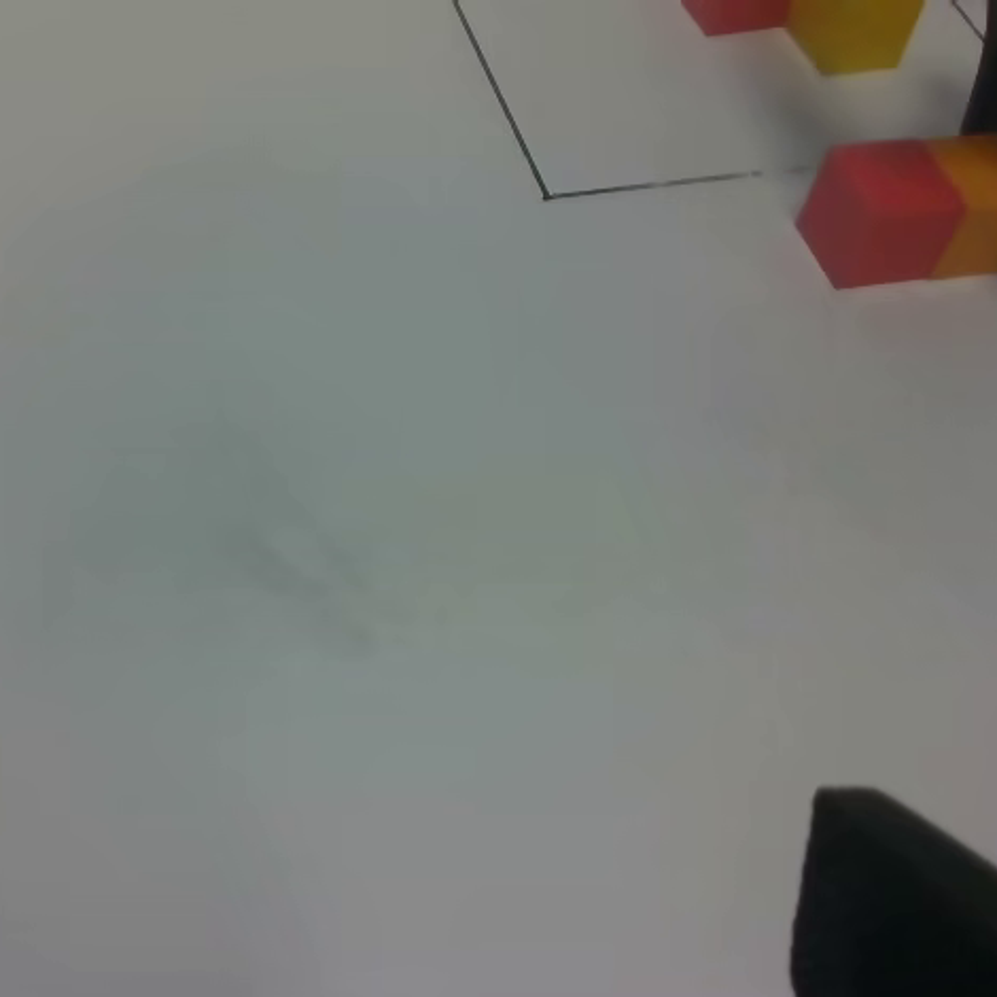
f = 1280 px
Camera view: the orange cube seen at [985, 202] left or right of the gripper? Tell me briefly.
I'm going with right.
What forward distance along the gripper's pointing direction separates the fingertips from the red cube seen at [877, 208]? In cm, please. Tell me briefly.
About 33.8 cm, forward only.
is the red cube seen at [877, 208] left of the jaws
No
